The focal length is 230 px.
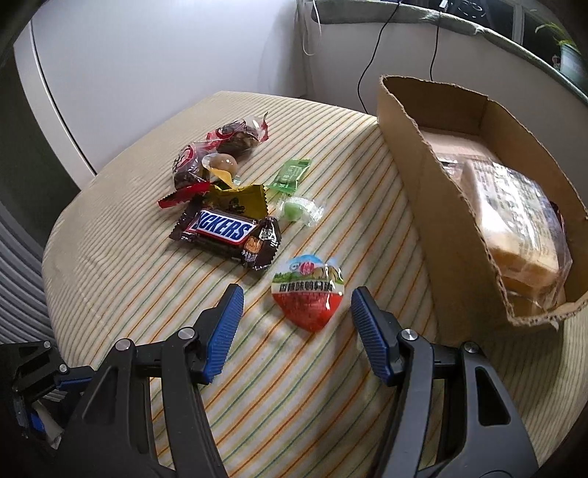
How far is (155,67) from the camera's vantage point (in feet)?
0.884

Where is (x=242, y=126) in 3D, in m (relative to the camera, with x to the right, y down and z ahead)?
(-0.052, -0.103, 0.201)

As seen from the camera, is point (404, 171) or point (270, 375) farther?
point (404, 171)

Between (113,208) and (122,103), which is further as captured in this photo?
(122,103)

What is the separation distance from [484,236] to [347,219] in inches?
3.73

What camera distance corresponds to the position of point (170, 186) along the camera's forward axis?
0.204 metres

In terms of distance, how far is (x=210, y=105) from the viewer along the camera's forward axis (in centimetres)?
33.1

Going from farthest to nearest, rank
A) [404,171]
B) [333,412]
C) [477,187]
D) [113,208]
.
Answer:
[113,208]
[404,171]
[477,187]
[333,412]

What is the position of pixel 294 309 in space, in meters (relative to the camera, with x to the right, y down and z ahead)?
(-0.001, 0.041, 0.114)

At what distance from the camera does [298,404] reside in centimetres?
9.0

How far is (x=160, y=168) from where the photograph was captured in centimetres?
23.0

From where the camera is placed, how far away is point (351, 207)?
0.164 metres

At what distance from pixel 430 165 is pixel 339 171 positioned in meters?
0.093

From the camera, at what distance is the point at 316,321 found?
10.7 centimetres

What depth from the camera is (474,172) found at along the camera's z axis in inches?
5.03

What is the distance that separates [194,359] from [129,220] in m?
0.187

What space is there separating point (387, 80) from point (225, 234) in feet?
0.737

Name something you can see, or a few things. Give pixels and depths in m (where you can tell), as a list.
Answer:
- cardboard box [434,206]: 0.111 m
- clear-wrapped packet [515,228]
